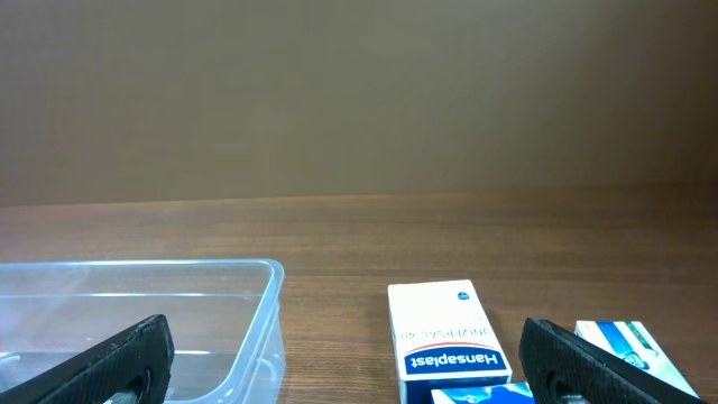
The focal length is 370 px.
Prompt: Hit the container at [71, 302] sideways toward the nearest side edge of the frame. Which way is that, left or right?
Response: Left

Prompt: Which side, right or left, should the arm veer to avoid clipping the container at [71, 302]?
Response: Right

